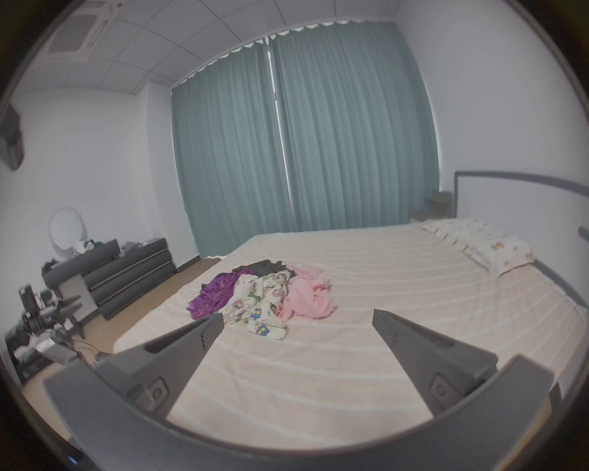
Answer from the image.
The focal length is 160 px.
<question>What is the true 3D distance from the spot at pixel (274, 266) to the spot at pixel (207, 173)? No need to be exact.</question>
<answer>That's roughly 184 centimetres.</answer>
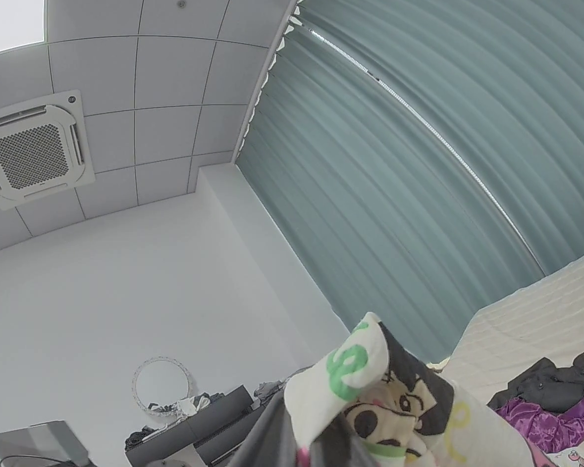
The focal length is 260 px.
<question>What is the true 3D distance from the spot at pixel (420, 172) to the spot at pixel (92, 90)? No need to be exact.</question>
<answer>That's roughly 232 centimetres.</answer>
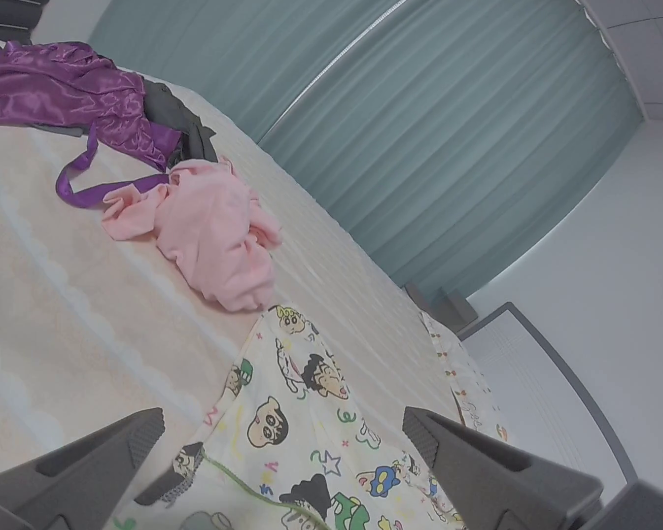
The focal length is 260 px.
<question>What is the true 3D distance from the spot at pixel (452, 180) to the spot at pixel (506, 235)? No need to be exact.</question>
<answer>That's roughly 54 centimetres.</answer>
